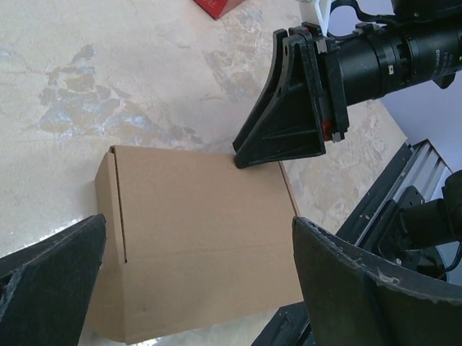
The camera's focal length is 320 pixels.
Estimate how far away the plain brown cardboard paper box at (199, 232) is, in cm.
25.7
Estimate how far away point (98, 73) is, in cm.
32.7
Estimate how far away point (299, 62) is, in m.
0.242
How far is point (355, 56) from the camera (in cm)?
24.8
